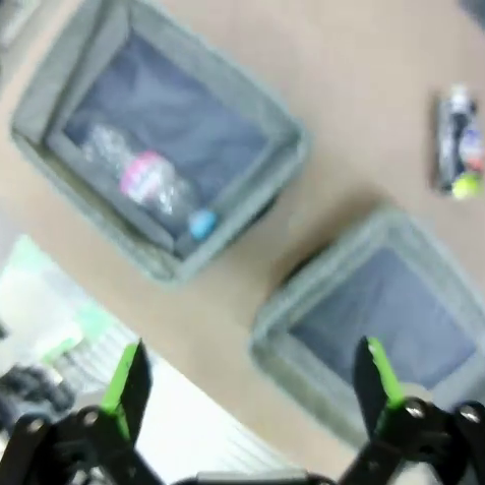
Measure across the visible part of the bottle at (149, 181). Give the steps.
Physical size ≈ 5.5 cm
Opposite edges: (134, 201), (166, 160)
Size in pixels = √((166 - 134)² + (201 - 160)²) = 52 px
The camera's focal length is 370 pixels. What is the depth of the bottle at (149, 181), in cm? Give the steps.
Distance = focal length × physical size / size in pixels = 370 × 5.5 / 52 = 39.1 cm
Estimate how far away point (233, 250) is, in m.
0.430
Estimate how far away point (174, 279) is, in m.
0.384
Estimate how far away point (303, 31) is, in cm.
35.6
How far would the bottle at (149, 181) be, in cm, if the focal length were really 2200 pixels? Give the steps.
Distance = focal length × physical size / size in pixels = 2200 × 5.5 / 52 = 232.7 cm
